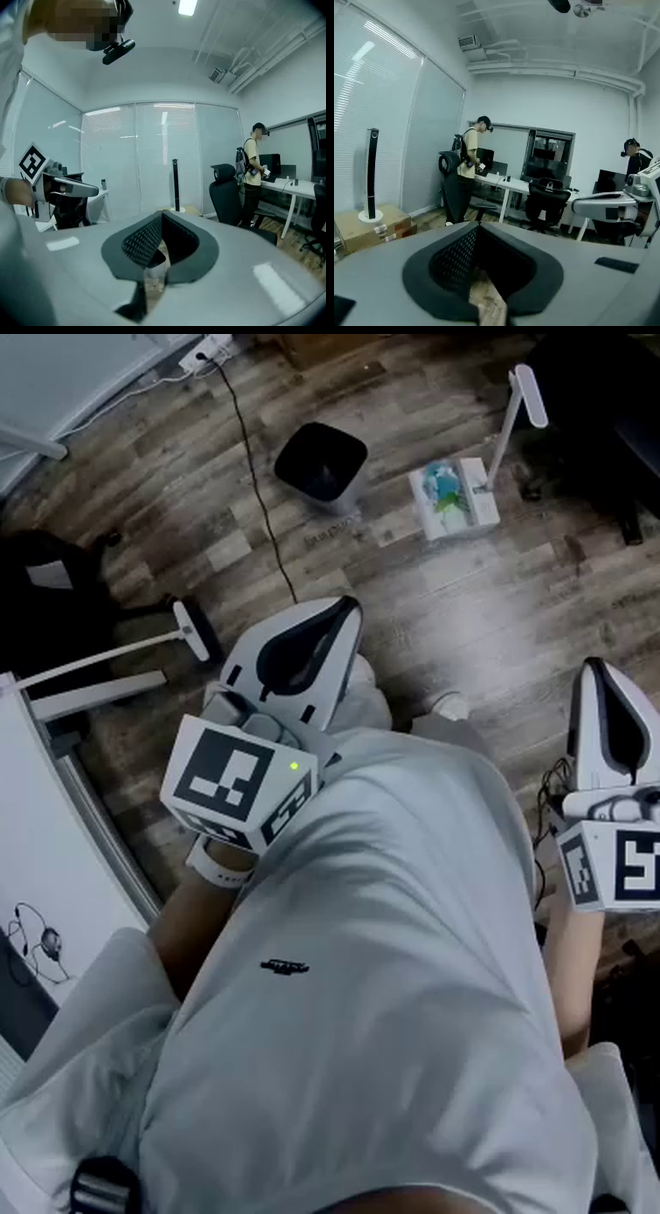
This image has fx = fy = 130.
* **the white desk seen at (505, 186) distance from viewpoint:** 1.90 m
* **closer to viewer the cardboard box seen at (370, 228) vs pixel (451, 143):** The cardboard box seen at (370, 228)
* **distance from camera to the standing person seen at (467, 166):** 1.80 m
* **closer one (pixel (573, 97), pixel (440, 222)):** Pixel (440, 222)
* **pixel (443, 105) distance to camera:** 1.94 m
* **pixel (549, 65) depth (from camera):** 1.93 m
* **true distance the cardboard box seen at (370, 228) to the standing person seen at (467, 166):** 1.33 m
